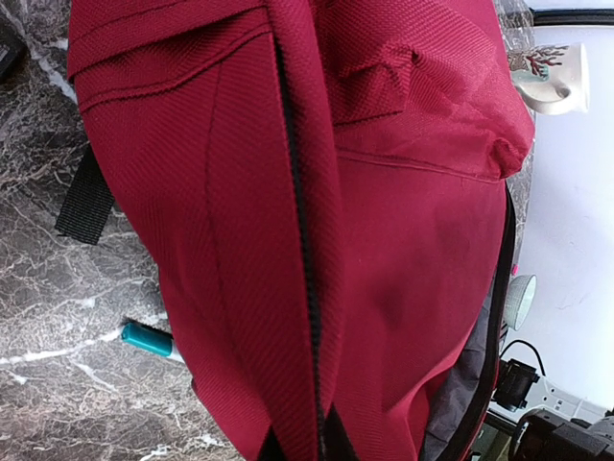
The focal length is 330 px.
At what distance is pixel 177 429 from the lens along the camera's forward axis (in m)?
0.204

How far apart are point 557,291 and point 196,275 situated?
796 millimetres

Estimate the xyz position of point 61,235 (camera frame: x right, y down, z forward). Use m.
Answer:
(-0.123, 0.002, 0.141)

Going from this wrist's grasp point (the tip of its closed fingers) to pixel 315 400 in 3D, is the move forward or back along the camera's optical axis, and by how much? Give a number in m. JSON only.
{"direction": "back", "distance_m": 0.023}

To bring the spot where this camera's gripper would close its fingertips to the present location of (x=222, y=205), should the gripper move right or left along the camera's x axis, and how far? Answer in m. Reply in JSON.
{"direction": "left", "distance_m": 0.021}

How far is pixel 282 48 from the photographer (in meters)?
0.073

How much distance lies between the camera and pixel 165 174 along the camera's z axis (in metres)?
0.086

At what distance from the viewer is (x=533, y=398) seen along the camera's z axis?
393 millimetres

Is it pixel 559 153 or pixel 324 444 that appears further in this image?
pixel 559 153

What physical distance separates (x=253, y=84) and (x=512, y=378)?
61.5 centimetres

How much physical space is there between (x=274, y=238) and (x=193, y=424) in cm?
21.1

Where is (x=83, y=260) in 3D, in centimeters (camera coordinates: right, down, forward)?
(-11.5, 1.6, 15.0)

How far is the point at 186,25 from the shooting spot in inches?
3.05

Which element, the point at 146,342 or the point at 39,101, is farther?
the point at 146,342

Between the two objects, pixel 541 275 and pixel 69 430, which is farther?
pixel 541 275

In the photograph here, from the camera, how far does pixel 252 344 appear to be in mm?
78

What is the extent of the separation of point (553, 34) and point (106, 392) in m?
0.978

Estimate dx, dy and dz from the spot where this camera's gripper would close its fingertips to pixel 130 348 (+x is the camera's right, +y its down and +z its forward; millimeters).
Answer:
(-105, 17, 82)

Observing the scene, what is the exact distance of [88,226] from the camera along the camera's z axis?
149 millimetres

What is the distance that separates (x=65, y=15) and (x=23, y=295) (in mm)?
148

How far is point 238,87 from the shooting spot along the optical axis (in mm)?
76

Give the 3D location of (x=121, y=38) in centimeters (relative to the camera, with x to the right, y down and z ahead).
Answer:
(-5.7, -6.2, 8.3)

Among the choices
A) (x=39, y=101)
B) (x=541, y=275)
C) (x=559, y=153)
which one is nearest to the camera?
(x=39, y=101)

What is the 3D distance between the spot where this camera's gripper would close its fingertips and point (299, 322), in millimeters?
38

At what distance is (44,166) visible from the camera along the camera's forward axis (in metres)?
0.128

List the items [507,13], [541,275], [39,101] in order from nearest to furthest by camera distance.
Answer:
[39,101], [507,13], [541,275]

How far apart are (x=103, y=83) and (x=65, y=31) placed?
0.080 metres
